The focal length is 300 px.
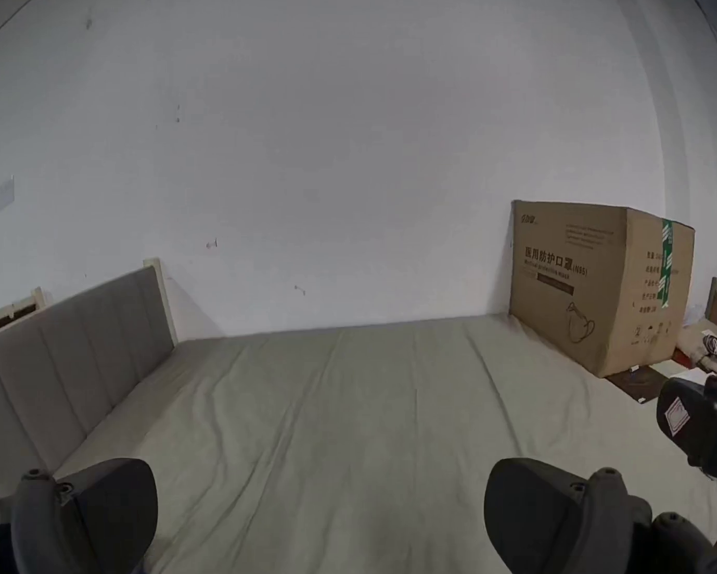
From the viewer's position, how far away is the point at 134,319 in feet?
2.681

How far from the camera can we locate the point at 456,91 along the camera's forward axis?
3.342 feet

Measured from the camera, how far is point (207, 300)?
1115 mm

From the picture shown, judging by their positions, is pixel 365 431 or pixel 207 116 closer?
pixel 365 431

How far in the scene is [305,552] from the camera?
30.0cm

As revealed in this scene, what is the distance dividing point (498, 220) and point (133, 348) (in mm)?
1479

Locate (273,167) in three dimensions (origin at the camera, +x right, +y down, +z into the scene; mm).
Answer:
(-304, -454, 1034)

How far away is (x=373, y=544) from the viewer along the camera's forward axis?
316 millimetres

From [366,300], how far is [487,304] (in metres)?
0.546

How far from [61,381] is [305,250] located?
0.922m

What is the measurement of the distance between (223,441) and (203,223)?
84.6 cm

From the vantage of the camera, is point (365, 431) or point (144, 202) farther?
point (144, 202)

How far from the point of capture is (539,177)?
3.719 ft

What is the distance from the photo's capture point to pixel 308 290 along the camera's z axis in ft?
3.782

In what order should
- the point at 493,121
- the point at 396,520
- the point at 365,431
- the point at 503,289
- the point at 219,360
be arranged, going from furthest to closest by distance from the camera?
the point at 503,289
the point at 493,121
the point at 219,360
the point at 365,431
the point at 396,520

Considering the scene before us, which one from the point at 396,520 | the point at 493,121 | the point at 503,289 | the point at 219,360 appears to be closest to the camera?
the point at 396,520

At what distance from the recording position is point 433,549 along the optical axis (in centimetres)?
30.0

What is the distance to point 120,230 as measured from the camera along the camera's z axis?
3.274 ft

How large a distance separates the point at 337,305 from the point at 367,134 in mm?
678

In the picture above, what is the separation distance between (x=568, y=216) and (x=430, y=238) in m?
0.533

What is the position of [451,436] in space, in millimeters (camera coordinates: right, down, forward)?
(199, 298, 539)

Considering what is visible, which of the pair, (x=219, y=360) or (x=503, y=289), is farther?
(x=503, y=289)

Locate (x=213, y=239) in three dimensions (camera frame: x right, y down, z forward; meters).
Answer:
(-0.562, -0.200, 1.066)
